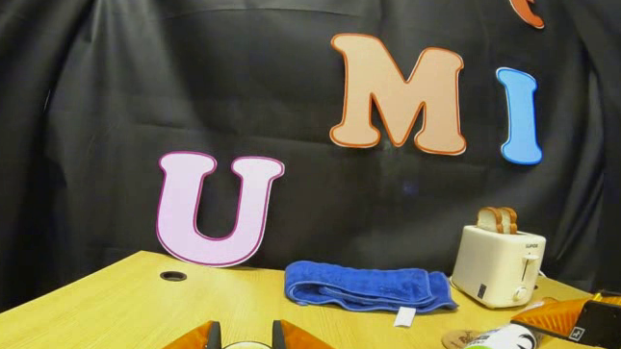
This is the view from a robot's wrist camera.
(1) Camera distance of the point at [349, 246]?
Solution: 65.4 centimetres
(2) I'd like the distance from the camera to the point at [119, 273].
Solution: 45.9 centimetres
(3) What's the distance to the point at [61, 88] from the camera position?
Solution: 53.0 centimetres
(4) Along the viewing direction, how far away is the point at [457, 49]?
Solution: 64.4 centimetres
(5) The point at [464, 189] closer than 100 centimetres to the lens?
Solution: yes
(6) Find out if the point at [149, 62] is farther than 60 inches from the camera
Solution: no
